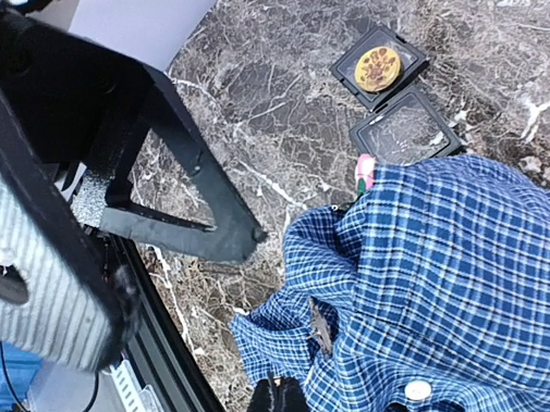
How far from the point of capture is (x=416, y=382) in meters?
0.156

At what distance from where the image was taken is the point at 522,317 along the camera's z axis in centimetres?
10.3

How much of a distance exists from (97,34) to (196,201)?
0.304 metres

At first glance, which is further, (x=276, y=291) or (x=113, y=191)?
(x=276, y=291)

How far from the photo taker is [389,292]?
0.123 metres

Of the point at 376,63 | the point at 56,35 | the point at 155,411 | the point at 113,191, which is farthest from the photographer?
the point at 155,411

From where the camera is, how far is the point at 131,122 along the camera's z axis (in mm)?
125

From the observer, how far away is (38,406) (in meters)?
0.568

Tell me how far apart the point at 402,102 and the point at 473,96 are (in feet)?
0.191

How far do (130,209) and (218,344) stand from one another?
24.9 cm

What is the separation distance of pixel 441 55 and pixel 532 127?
100 millimetres

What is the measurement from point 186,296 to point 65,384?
349 mm

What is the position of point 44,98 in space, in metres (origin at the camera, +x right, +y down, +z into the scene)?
(-0.070, -0.033, 0.095)

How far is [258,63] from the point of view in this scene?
0.409 m

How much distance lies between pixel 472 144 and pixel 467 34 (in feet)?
0.340

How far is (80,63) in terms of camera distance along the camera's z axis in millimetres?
102

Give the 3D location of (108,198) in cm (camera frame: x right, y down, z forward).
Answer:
(-6.4, -0.3, 13.4)

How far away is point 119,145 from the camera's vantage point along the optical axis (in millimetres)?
128

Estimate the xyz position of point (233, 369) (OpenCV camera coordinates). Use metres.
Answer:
(-0.039, 0.153, 0.325)

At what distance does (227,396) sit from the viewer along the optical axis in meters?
0.322

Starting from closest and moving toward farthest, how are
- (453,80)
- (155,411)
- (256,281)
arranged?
(453,80) → (256,281) → (155,411)

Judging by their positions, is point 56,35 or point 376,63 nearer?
point 56,35
